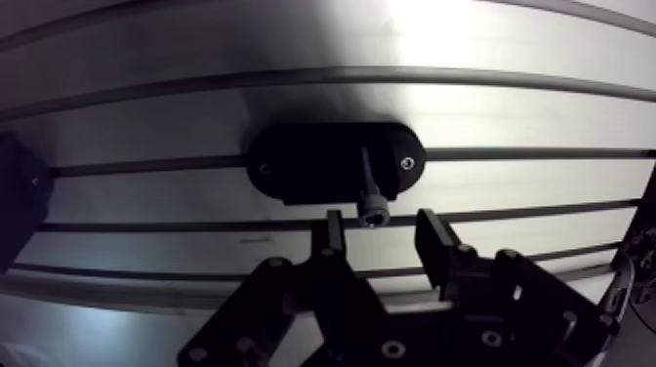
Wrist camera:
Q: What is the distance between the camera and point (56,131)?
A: 20.7 cm.
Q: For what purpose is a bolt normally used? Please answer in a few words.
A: Fastening parts together.
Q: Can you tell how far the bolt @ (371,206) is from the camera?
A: 18.0 cm.
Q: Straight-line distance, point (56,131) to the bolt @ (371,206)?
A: 20.8 cm.
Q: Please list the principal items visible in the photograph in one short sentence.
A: The photograph shows a black two-fingered gripper, a bolt, a dark rounded fixture and a slotted metal surface.
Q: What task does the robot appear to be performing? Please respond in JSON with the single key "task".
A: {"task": "Picking up a bolt from, or inserting it into, a dark rounded fixture"}
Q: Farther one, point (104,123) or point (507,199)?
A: Point (507,199).
